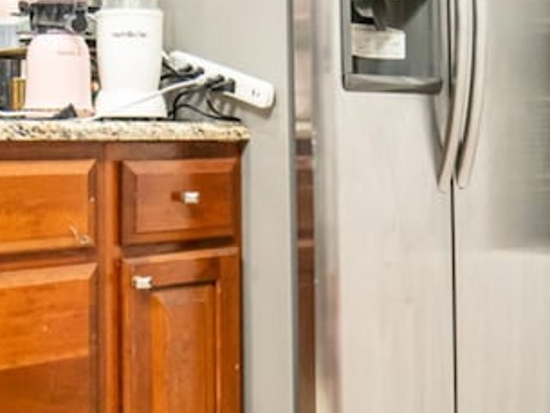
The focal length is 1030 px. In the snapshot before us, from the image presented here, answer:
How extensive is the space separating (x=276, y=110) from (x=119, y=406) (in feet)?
1.81

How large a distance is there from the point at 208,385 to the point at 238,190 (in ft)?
1.12

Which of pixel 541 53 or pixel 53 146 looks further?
pixel 541 53

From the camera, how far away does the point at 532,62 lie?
2179 millimetres

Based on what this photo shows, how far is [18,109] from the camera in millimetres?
1888

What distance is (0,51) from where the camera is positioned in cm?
191

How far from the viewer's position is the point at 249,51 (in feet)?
5.96

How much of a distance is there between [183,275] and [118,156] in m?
0.24

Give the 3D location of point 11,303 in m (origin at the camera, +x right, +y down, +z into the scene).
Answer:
(-0.38, 0.14, 1.49)

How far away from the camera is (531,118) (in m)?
2.17

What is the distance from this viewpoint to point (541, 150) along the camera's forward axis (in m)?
2.21

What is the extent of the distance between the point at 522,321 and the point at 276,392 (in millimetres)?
617

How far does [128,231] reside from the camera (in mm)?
1648

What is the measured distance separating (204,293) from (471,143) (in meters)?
0.58

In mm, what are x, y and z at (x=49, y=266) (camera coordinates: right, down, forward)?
(-336, 88, 1551)

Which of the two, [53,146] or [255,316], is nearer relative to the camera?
[53,146]

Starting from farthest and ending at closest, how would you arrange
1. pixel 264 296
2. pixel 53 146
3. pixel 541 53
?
pixel 541 53 > pixel 264 296 > pixel 53 146

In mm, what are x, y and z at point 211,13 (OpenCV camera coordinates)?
(-117, -356, 1890)

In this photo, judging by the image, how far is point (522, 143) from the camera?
2151 millimetres

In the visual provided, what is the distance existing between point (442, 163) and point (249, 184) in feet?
1.24

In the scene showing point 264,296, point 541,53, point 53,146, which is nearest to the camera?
point 53,146

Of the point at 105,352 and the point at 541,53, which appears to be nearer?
the point at 105,352

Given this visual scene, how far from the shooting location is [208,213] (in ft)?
5.83
